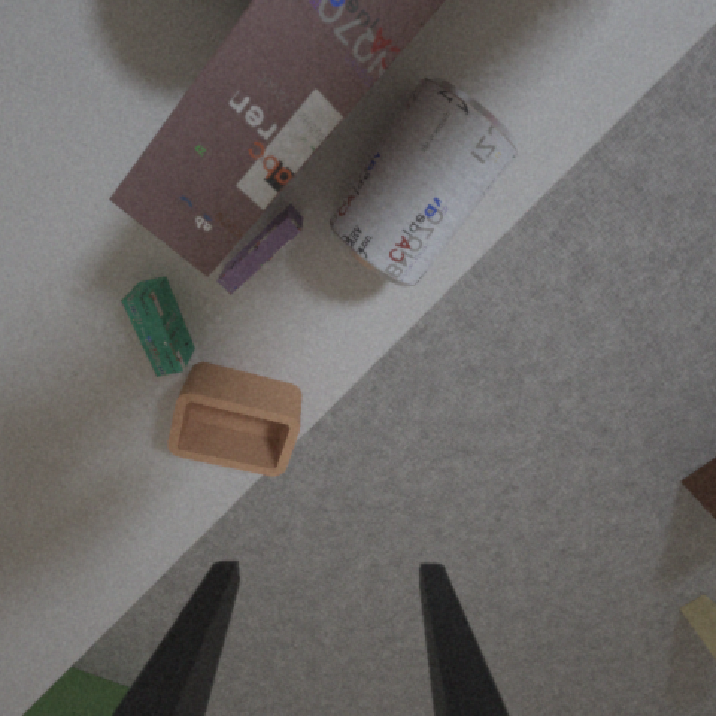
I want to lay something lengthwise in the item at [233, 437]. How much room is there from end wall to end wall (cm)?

~8.2cm

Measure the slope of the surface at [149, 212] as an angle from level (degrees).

~0 deg

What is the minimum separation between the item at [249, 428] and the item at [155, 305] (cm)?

~1.4cm

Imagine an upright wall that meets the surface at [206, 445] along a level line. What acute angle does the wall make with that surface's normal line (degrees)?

~90 deg

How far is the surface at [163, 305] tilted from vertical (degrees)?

~1 deg

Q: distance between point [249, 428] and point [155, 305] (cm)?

~14.5cm

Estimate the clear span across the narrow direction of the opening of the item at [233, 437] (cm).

~4.8cm

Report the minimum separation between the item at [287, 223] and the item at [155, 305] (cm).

~4.7cm

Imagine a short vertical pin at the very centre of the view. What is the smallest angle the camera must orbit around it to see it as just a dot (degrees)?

~29 deg

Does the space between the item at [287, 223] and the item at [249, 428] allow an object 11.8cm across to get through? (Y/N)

N

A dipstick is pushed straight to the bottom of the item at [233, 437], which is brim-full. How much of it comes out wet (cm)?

~4.1cm

